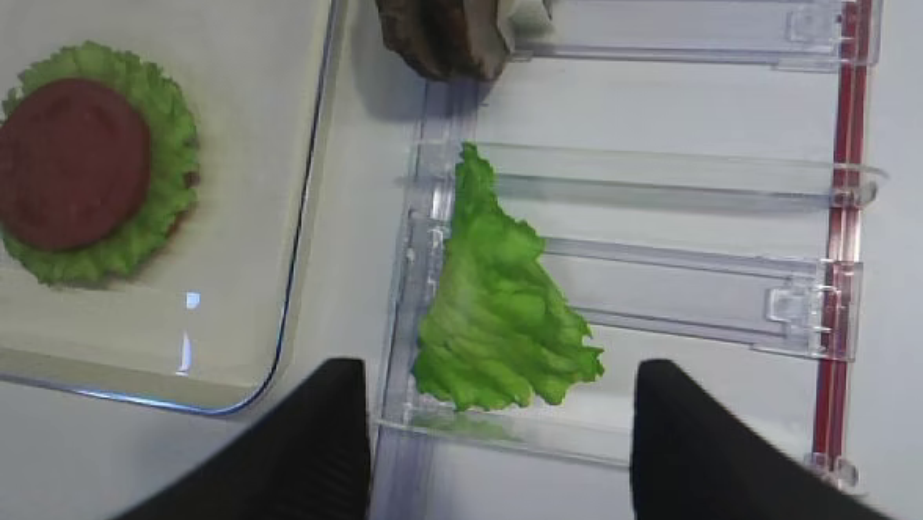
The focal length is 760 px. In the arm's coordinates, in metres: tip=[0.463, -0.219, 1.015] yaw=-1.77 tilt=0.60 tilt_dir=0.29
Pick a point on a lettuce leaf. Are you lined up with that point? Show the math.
Lettuce leaf: pixel (499, 333)
Going straight down, the gripper lands at: (651, 370)
Error right in the image ≈ -0.047 m
Error up in the image ≈ 0.013 m
Image right, in the arm's axes = (cos(yaw), sin(yaw)) = (cos(-1.77), sin(-1.77)) = (-0.198, -0.980)
Image up, in the arm's axes = (-sin(yaw), cos(yaw)) = (0.980, -0.198)
Move = error right · image right + error up · image up = -0.047 · (-0.198, -0.980) + 0.013 · (0.980, -0.198) = (0.022, 0.043) m
Goal = tip + move = (0.463, -0.219) + (0.022, 0.043) = (0.485, -0.176) m
Distance to move = √(0.022² + 0.043²) = 0.048 m
Lined up (within 0.02 m)? 0.048 ≥ 0.02, so no
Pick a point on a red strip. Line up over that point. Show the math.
Red strip: pixel (850, 142)
Going straight down, the gripper lands at: (651, 370)
Error right in the image ≈ 0.079 m
Error up in the image ≈ 0.092 m
Image right, in the arm's axes = (cos(yaw), sin(yaw)) = (cos(-1.77), sin(-1.77)) = (-0.198, -0.980)
Image up, in the arm's axes = (-sin(yaw), cos(yaw)) = (0.980, -0.198)
Move = error right · image right + error up · image up = 0.079 · (-0.198, -0.980) + 0.092 · (0.980, -0.198) = (0.075, -0.096) m
Goal = tip + move = (0.463, -0.219) + (0.075, -0.096) = (0.538, -0.315) m
Distance to move = √(0.075² + (-0.096)²) = 0.122 m
Lined up to begin with (within 0.02 m)? 0.122 ≥ 0.02, so no
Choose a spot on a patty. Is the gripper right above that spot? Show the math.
Patty: pixel (74, 142)
Going straight down, the gripper lands at: (651, 370)
Error right in the image ≈ -0.257 m
Error up in the image ≈ 0.102 m
Image right, in the arm's axes = (cos(yaw), sin(yaw)) = (cos(-1.77), sin(-1.77)) = (-0.198, -0.980)
Image up, in the arm's axes = (-sin(yaw), cos(yaw)) = (0.980, -0.198)
Move = error right · image right + error up · image up = -0.257 · (-0.198, -0.980) + 0.102 · (0.980, -0.198) = (0.151, 0.232) m
Goal = tip + move = (0.463, -0.219) + (0.151, 0.232) = (0.614, 0.013) m
Distance to move = √(0.151² + 0.232²) = 0.277 m
Lined up (within 0.02 m)? 0.277 ≥ 0.02, so no
